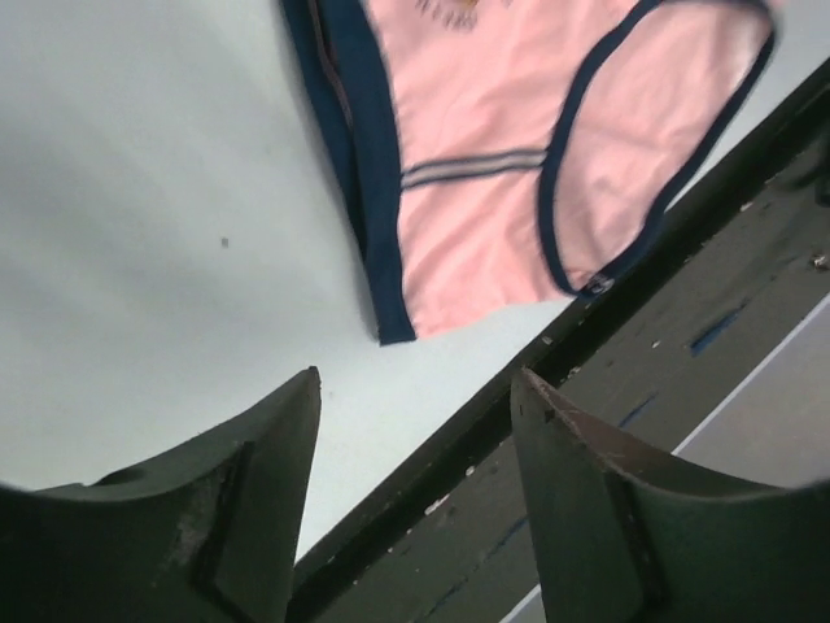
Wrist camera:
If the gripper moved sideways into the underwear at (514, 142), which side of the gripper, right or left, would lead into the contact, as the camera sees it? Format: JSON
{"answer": "right"}
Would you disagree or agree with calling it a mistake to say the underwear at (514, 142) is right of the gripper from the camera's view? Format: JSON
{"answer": "disagree"}
